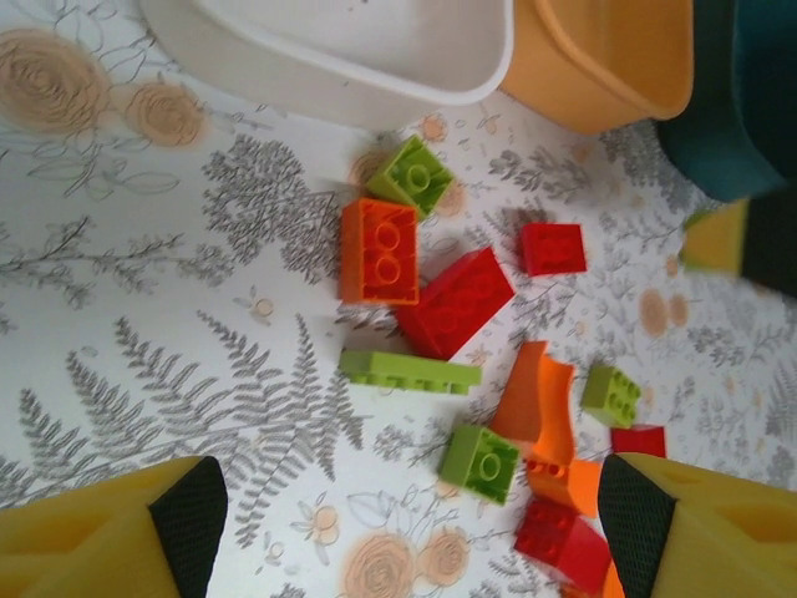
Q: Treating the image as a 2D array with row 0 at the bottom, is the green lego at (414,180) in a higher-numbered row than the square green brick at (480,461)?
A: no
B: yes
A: B: yes
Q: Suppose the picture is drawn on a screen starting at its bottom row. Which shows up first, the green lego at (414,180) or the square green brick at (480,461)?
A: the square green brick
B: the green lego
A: A: the square green brick
